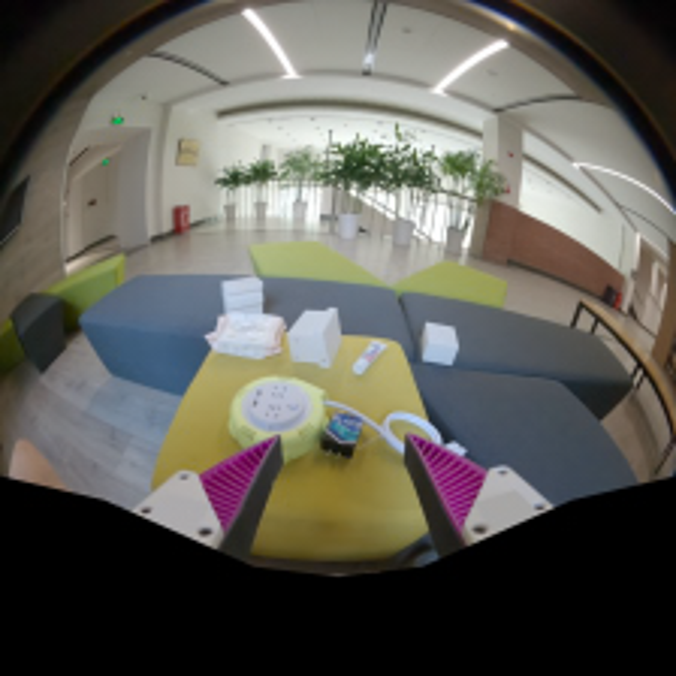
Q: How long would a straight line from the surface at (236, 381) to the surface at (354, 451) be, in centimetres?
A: roughly 24.3 centimetres
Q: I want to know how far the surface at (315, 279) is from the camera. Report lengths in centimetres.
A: roughly 105.5 centimetres
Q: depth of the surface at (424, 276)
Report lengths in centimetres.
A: roughly 125.8 centimetres
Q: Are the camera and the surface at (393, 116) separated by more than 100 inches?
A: yes
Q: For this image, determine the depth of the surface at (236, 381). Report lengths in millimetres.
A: roughly 447 millimetres
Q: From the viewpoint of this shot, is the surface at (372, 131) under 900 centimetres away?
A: yes
